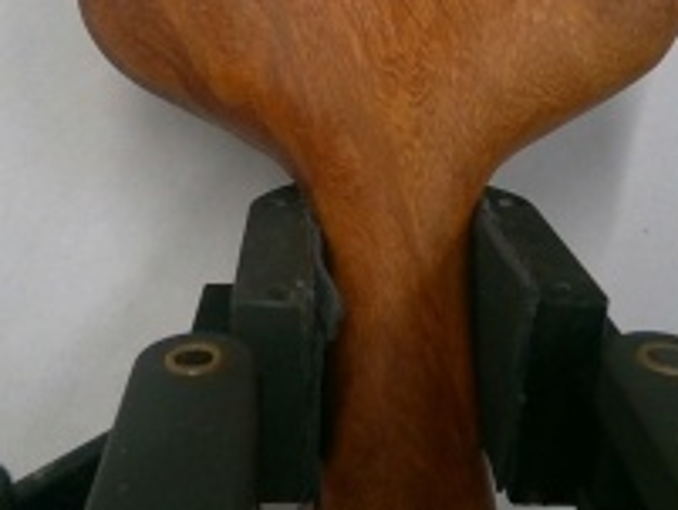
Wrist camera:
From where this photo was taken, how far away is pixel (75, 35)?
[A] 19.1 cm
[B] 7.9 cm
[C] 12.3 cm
[C]
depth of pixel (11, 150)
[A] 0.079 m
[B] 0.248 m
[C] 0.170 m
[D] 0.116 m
[D]
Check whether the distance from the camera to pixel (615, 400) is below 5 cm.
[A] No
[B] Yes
[A]
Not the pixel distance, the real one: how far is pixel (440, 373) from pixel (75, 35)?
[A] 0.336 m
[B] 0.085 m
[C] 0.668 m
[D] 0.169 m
[B]
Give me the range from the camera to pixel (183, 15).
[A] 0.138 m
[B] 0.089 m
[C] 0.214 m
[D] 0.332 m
[B]
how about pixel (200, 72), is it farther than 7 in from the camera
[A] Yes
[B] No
[B]
